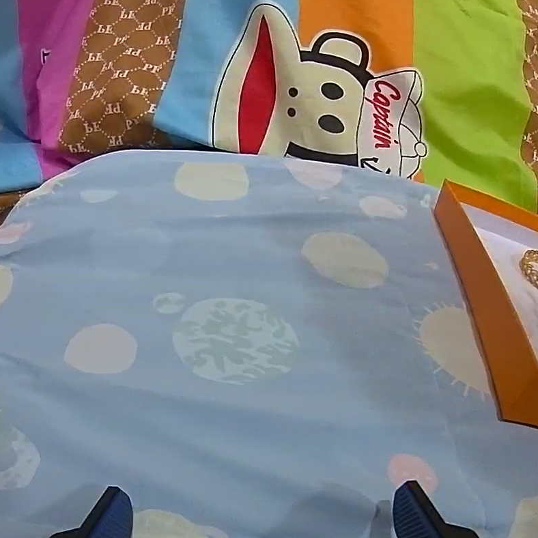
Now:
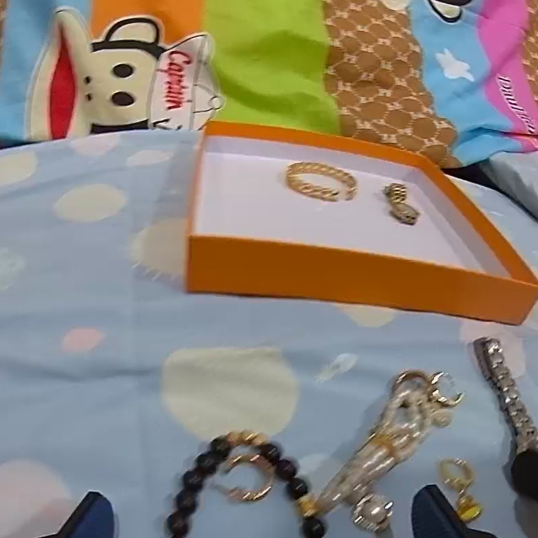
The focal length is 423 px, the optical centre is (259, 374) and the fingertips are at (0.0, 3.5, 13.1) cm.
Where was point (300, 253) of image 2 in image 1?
out of view
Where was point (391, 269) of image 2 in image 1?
out of view
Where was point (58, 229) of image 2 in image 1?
[319, 290]
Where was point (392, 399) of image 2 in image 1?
out of view
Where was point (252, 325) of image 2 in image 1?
out of view
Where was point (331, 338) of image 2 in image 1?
out of view
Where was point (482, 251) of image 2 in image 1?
out of view
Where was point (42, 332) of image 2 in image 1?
[357, 453]
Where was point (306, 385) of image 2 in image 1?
out of view
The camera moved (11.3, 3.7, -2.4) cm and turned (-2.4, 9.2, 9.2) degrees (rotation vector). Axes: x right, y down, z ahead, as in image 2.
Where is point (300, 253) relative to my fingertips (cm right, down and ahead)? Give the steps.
In image 1: out of view, so can't triangulate
Depth by eye ≈ 18.6 cm
Right of the camera ≈ 1.9 cm
Down from the camera ≈ -5.5 cm
Offset = (right, down, depth) - fingertips = (1.9, -5.5, 18.6) - (0.0, 3.5, 13.1) = (1.9, -9.0, 5.5) cm
Would closing now pinch that exact spot? no
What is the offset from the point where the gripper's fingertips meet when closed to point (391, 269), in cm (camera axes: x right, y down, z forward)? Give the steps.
In image 1: out of view, so can't triangulate
Depth by eye ≈ 19.4 cm
Right of the camera ≈ 6.4 cm
Down from the camera ≈ -5.1 cm
Offset = (right, down, depth) - fingertips = (6.4, -5.1, 19.4) - (0.0, 3.5, 13.1) = (6.4, -8.6, 6.3) cm
Would closing now pinch that exact spot? no
